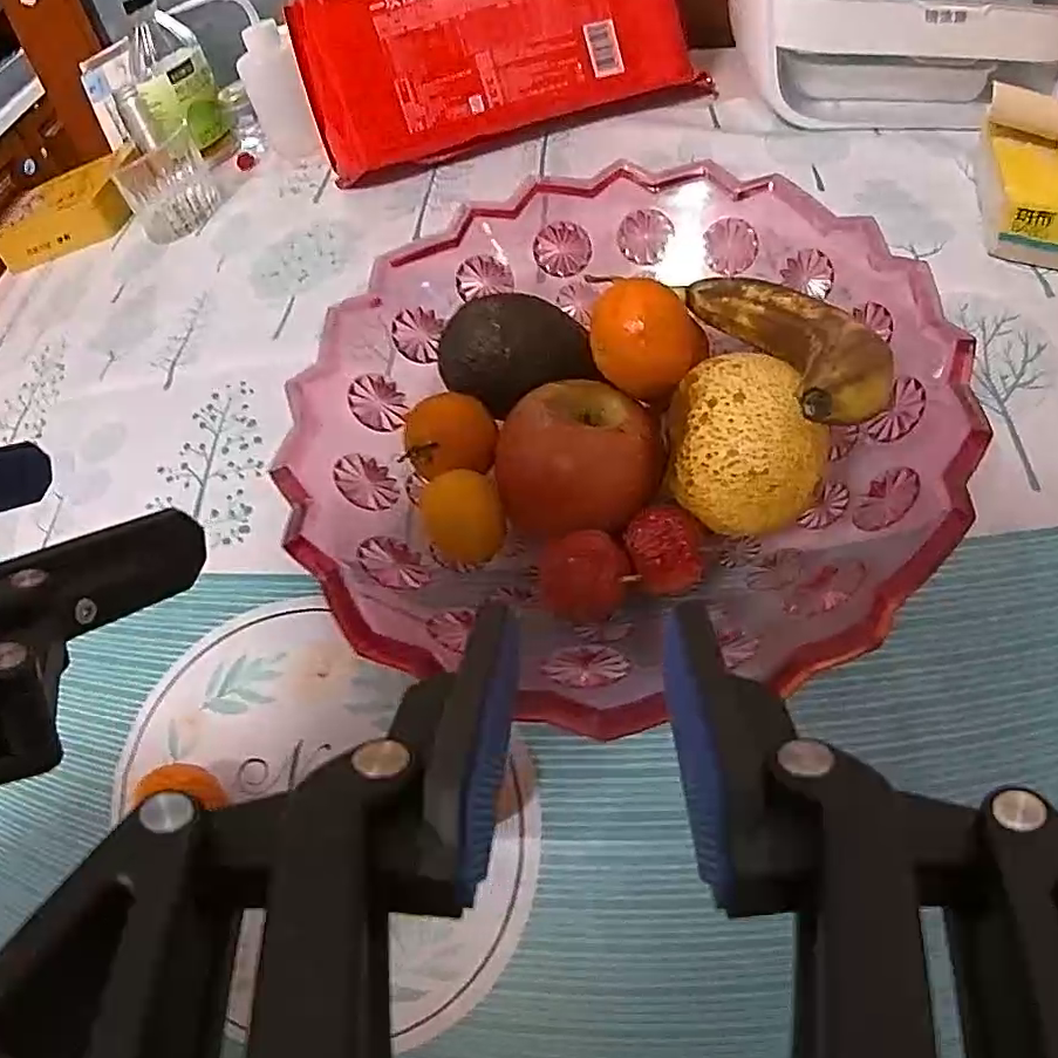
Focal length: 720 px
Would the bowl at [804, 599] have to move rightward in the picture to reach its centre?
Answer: no
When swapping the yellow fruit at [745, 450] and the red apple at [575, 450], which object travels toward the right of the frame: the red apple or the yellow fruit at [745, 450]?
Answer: the red apple
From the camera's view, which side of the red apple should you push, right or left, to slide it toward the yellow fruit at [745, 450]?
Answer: left
